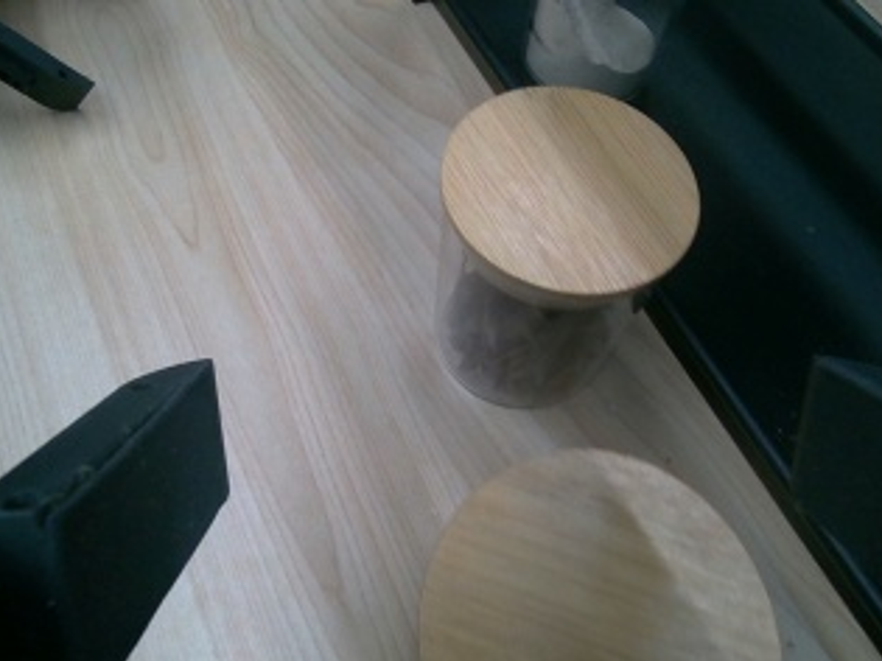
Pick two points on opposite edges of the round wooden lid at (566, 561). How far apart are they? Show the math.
Real span ≈ 6.2 cm
Opposite edges: (432, 561), (751, 561)
Apparent span = 751 - 432 = 319 px
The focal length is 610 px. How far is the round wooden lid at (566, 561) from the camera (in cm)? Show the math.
Distance = focal length × real span / apparent span = 610 × 6.2 / 319 = 11.9 cm
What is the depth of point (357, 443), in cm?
20.9
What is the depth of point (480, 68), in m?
0.289
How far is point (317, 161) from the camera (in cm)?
26.2
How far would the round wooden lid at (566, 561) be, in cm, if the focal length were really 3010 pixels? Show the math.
Distance = focal length × real span / apparent span = 3010 × 6.2 / 319 = 58.5 cm
